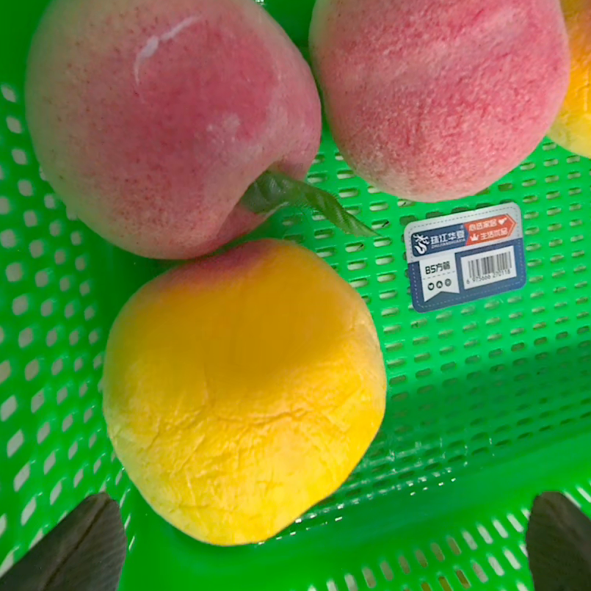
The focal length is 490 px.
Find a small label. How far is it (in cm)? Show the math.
Location: (462, 249)
Edges: (457, 214), (475, 299)
Size in pixels = √((475 − 457)² + (299 − 214)²) = 87 px
Actual size ≈ 3.3 cm
Distance = focal length × actual size ÷ size in pixels = 490 × 3.3 ÷ 87 = 18.6 cm
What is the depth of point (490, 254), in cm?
19.9
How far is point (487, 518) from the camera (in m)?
0.200
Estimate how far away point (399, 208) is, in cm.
18.7
